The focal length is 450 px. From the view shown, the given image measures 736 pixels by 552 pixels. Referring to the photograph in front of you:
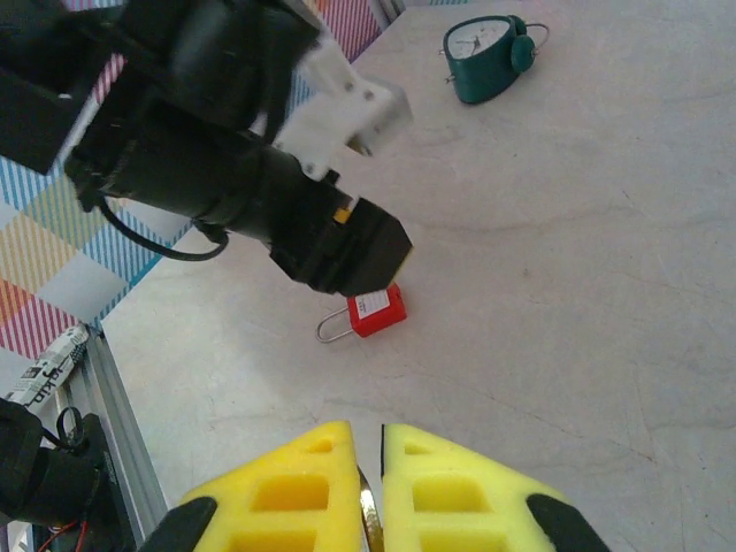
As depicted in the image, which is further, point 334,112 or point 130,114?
point 334,112

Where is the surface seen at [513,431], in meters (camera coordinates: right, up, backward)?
(0.099, -0.101, -0.296)

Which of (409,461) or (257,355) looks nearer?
(409,461)

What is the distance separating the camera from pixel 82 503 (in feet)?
1.407

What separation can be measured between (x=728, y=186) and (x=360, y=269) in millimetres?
270

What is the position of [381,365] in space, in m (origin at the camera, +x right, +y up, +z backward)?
(0.016, -0.073, -0.376)

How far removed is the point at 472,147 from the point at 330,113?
0.824 ft

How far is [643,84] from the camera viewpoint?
0.409 metres

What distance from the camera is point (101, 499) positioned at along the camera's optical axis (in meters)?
0.435

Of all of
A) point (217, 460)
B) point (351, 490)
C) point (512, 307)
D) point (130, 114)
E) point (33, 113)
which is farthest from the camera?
point (217, 460)

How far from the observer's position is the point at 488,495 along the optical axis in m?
0.064

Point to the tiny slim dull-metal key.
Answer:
(368, 507)

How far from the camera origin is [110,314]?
0.656 m

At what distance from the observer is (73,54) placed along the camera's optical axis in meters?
0.182

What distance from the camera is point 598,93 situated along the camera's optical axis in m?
0.428

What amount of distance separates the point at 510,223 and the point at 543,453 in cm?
19.5

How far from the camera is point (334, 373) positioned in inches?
15.57

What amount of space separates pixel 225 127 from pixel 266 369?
28.6 cm
